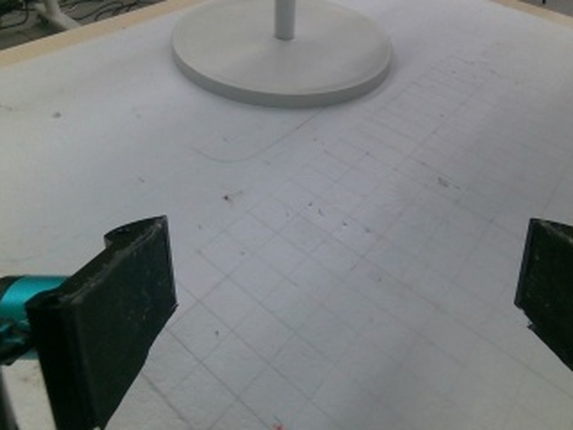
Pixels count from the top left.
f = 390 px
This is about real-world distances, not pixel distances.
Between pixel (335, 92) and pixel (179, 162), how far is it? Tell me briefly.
138 mm
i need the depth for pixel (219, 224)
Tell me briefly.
Approximately 231 mm.
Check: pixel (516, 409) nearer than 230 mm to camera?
Yes
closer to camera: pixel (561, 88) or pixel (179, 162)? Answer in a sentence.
I'd say pixel (179, 162).
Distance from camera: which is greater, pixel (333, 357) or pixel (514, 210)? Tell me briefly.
Pixel (514, 210), by depth.
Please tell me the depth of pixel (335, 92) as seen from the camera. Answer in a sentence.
I'd say 315 mm.
